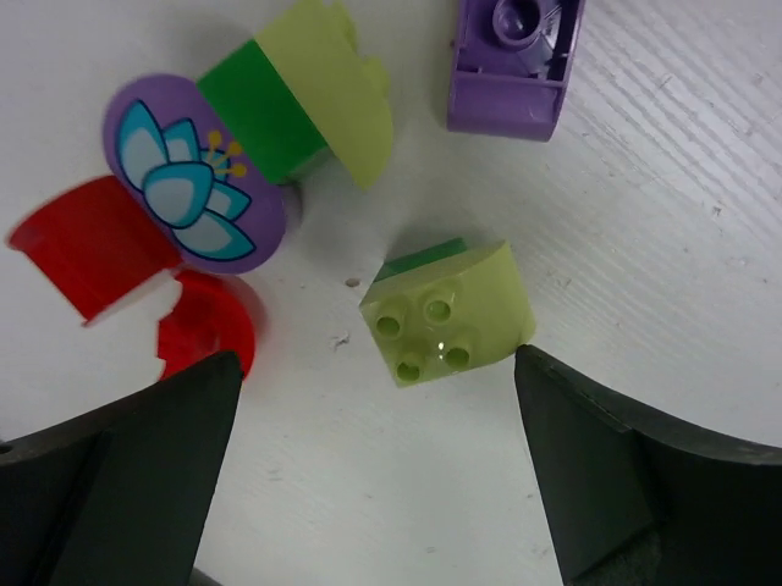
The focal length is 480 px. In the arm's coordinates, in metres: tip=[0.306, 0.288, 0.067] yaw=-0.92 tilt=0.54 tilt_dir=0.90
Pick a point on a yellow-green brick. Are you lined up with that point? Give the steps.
Yellow-green brick: at (446, 311)
Spot straight below the gripper: (377, 356)
Offset right in the picture: about 0.021 m
Offset up in the picture: about 0.016 m
Picture right, in the arm's axes = (cos(yaw), sin(yaw)) = (cos(-0.92), sin(-0.92)) = (0.606, -0.796)
Picture up, in the arm's axes = (-sin(yaw), cos(yaw)) = (0.796, 0.606)
Move = offset right * picture right + offset up * picture up = 0.021 * (0.606, -0.796) + 0.016 * (0.796, 0.606) = (0.025, -0.007) m
Goal = tip + move = (0.306, 0.288) + (0.025, -0.007) = (0.331, 0.281) m
Length of the move = sqrt(0.025^2 + (-0.007)^2) = 0.026 m
Lined up (within 0.02 m)? 0.026 >= 0.02, so no
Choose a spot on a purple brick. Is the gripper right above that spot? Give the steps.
Purple brick: at (513, 61)
Spot straight below the gripper: (377, 356)
Offset right in the picture: about 0.036 m
Offset up in the picture: about 0.083 m
Picture right, in the arm's axes = (cos(yaw), sin(yaw)) = (cos(-0.92), sin(-0.92)) = (0.606, -0.796)
Picture up, in the arm's axes = (-sin(yaw), cos(yaw)) = (0.796, 0.606)
Move = offset right * picture right + offset up * picture up = 0.036 * (0.606, -0.796) + 0.083 * (0.796, 0.606) = (0.088, 0.022) m
Goal = tip + move = (0.306, 0.288) + (0.088, 0.022) = (0.394, 0.310) m
Length of the move = sqrt(0.088^2 + 0.022^2) = 0.091 m
Lined up (within 0.02 m)? 0.091 >= 0.02, so no
